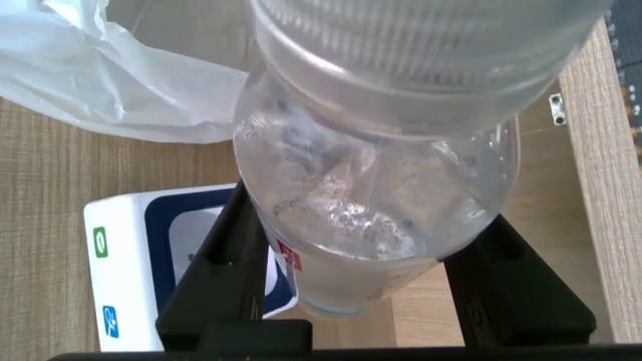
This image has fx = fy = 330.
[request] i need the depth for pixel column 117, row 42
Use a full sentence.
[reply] Seen from the camera, pixel column 117, row 42 lies at a depth of 13.4 cm.
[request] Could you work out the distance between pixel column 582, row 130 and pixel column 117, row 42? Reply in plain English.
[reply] Straight-line distance, pixel column 582, row 130 to pixel column 117, row 42: 24.1 cm.
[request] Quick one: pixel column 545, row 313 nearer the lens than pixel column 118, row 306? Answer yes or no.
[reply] yes
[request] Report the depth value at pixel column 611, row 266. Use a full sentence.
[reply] By my estimate, pixel column 611, row 266 is 17.8 cm from the camera.
